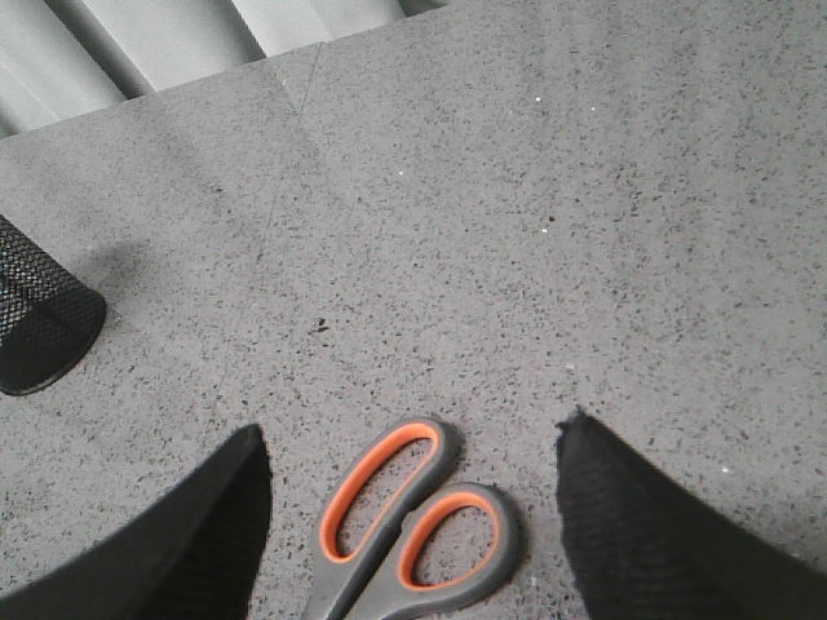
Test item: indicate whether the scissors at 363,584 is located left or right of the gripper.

The scissors at 363,584? left.

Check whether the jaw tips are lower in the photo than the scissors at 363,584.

No.

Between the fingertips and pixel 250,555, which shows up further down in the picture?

In the picture, pixel 250,555 appears further down.

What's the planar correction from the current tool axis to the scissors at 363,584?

Move 0.8 inches left and 4.5 inches down.

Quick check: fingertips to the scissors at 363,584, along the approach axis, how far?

Looks like 3.5 inches.

